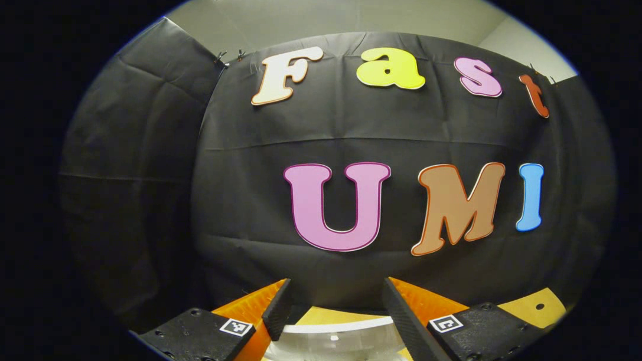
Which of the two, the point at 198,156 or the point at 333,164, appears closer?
the point at 333,164

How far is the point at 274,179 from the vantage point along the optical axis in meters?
0.572

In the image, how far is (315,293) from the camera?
0.529 metres

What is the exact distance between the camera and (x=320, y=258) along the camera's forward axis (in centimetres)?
52.3

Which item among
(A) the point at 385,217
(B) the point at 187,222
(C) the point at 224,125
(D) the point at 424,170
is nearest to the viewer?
(D) the point at 424,170

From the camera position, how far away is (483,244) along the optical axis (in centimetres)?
37.5

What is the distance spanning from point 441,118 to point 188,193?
895 mm

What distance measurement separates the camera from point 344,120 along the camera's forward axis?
52.1cm

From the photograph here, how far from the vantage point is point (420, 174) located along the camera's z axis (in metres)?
0.405

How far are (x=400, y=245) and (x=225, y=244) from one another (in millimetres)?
602

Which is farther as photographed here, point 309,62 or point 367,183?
point 309,62

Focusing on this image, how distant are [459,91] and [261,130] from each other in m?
0.683

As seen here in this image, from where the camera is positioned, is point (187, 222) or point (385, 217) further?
point (187, 222)

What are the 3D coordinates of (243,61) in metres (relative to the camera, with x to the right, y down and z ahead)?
(-0.381, -0.646, 0.661)

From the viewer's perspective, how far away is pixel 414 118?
18.42 inches

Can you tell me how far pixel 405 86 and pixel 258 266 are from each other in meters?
0.846

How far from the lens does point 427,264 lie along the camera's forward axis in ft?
1.417

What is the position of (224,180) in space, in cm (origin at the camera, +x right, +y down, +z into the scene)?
(-34.8, -0.6, 60.7)

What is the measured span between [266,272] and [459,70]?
42.76 inches

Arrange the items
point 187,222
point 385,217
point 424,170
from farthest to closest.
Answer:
point 187,222 > point 385,217 > point 424,170

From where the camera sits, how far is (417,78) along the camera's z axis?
0.469 metres

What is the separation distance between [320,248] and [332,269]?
0.284 ft

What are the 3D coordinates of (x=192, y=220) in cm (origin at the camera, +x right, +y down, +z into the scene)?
(-49.7, 16.2, 58.0)
